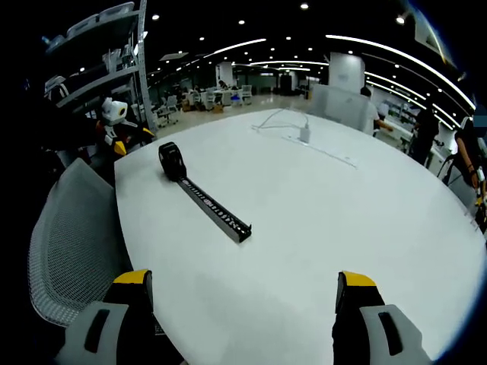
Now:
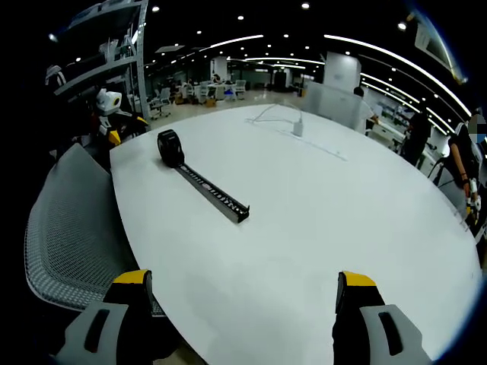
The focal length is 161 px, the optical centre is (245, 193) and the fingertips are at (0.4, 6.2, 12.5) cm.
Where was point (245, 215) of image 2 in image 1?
[247, 234]
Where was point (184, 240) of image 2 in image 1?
[185, 260]
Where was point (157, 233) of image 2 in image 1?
[158, 252]
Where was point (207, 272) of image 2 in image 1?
[207, 294]
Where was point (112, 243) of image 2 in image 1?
[114, 262]
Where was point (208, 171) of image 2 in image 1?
[210, 185]
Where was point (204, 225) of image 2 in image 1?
[205, 244]
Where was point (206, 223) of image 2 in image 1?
[207, 243]
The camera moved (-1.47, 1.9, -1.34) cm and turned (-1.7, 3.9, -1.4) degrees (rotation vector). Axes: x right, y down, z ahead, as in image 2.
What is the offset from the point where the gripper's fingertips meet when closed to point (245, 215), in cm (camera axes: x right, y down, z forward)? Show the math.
In image 1: (247, 234)
Lens distortion: too large to triangulate
Estimated depth: about 24.9 cm
Right of the camera = (x - centre x) * depth / focal length = (245 - 245) * 24.9 / 161 = 0.0 cm
Down from the camera = (y - centre y) * depth / focal length = (215 - 193) * 24.9 / 161 = 3.4 cm
From the fingertips = (right, down, depth) - fingertips = (0.0, 3.4, 24.9) - (0.4, 6.2, 12.5) = (-0.4, -2.8, 12.4) cm
Would the fingertips close on that exact spot? no
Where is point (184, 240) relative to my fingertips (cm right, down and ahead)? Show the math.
In image 1: (185, 260)
Lens distortion: too large to triangulate
Estimated depth: about 21.5 cm
Right of the camera: about -8.7 cm
Down from the camera: about 6.8 cm
From the fingertips = (right, down, depth) - fingertips = (-8.7, 6.8, 21.5) - (0.4, 6.2, 12.5) = (-9.1, 0.6, 9.0) cm
Would the fingertips close on that exact spot? no
